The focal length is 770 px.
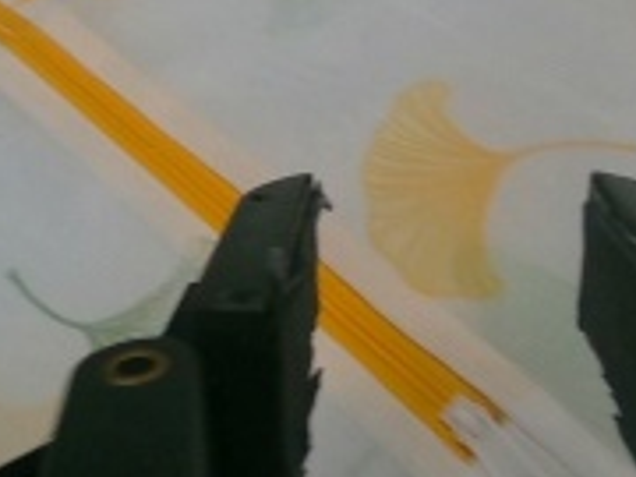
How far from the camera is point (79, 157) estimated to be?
199 mm

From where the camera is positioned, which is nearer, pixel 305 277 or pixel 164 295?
pixel 305 277

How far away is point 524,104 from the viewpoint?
0.573 feet

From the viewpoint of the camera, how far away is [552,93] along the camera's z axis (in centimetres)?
17.4

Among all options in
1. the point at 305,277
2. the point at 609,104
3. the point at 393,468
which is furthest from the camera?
the point at 609,104

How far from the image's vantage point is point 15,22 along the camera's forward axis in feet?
0.741

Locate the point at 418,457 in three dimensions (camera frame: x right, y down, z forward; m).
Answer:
(0.020, 0.042, 0.148)

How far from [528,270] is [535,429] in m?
0.033

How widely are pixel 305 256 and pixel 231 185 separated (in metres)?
0.096

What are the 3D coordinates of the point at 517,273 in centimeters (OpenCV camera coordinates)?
(4.2, 0.7, 15.8)

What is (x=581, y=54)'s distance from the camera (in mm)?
177

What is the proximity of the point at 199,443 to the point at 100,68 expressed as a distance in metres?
0.166

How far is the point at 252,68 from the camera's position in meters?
0.198

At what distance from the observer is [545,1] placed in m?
0.186

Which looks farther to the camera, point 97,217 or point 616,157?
point 97,217

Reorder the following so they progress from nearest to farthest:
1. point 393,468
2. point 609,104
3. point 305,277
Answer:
point 305,277 → point 393,468 → point 609,104

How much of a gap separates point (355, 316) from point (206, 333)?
0.287ft

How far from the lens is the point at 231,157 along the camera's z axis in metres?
0.188

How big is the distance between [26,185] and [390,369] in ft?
0.344

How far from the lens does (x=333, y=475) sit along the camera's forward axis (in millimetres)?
150

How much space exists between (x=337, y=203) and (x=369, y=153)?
0.56 inches

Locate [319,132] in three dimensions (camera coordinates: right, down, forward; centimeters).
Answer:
(0.1, -2.6, 18.4)
